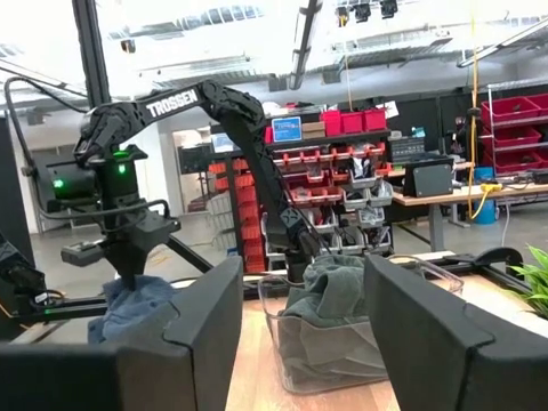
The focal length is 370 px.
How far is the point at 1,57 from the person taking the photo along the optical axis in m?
3.964

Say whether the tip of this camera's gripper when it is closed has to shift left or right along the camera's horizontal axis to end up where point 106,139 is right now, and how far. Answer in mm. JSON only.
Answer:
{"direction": "left", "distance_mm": 236}

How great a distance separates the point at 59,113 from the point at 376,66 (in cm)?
434.5

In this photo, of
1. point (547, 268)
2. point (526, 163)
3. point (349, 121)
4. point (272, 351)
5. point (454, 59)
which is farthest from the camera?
point (454, 59)

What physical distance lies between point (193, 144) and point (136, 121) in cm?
466.9

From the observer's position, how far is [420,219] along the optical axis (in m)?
4.289

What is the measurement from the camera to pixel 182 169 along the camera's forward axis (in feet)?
16.680

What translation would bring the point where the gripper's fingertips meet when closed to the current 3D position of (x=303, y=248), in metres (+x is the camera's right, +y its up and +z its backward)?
(0.051, -0.069, -0.647)

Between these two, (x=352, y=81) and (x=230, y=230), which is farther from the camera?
(x=352, y=81)

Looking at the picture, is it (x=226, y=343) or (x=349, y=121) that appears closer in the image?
(x=226, y=343)

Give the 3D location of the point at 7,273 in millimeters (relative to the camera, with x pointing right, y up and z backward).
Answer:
(-558, -142, -749)

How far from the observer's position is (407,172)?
7.802 feet

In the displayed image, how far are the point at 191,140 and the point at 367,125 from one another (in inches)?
128.25

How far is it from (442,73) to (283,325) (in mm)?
5507

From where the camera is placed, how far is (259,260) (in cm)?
280.4

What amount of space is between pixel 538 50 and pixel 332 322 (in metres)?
6.108

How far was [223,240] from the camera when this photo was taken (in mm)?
2987

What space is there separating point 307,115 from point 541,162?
11.161 feet

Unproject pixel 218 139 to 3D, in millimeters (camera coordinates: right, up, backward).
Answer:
(-450, 530, -2972)

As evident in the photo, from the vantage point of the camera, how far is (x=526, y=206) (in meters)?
4.660

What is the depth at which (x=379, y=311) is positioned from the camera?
9.2 cm

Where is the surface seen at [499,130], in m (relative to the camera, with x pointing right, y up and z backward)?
(2.757, 0.915, -4.544)

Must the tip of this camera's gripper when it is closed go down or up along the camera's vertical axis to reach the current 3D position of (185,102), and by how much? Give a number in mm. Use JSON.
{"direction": "up", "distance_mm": 189}

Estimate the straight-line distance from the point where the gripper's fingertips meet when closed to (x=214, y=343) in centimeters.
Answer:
4.4

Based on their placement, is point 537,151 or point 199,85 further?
point 537,151

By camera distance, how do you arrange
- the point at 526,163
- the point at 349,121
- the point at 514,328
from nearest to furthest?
the point at 514,328
the point at 349,121
the point at 526,163

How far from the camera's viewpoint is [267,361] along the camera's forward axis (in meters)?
0.535
